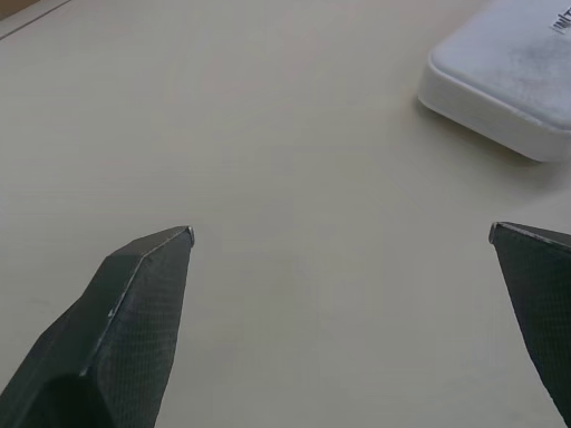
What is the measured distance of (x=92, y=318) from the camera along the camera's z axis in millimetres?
63

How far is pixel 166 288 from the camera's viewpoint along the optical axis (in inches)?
3.25

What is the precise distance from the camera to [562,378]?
0.240 ft

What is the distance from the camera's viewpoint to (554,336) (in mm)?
75

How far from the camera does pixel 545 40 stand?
0.712 feet

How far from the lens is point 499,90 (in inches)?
7.72

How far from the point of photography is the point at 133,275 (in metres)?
0.070

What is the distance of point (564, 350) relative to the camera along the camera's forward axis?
7.3 cm

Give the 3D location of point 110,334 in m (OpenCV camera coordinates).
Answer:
(-0.024, 0.017, 0.061)

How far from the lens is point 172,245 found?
88mm
